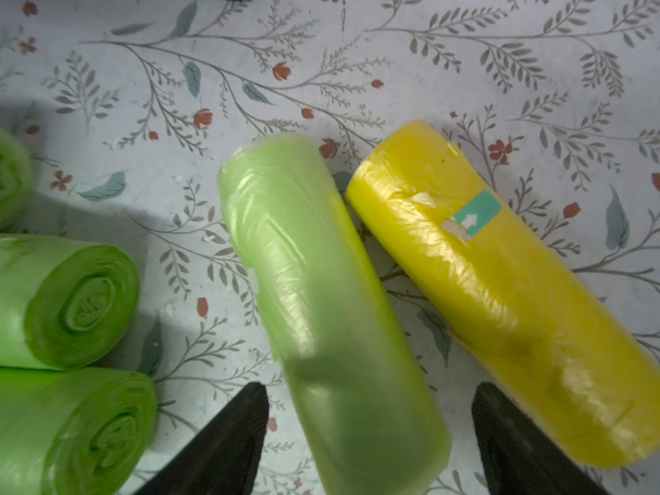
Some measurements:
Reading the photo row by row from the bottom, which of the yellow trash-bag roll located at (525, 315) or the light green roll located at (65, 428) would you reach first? the light green roll
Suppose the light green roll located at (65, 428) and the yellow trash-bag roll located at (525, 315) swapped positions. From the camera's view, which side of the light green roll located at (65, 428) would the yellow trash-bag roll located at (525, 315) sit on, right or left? left
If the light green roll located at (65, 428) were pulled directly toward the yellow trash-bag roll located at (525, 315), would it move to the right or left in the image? right
